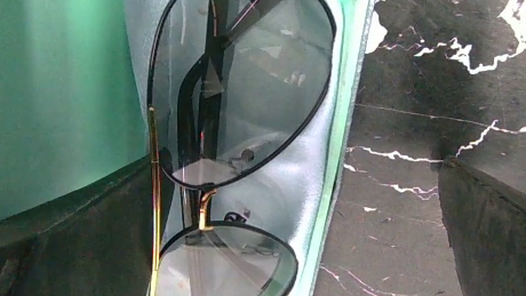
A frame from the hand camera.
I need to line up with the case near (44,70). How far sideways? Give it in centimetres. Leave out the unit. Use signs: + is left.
6
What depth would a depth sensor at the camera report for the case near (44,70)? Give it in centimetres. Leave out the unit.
11
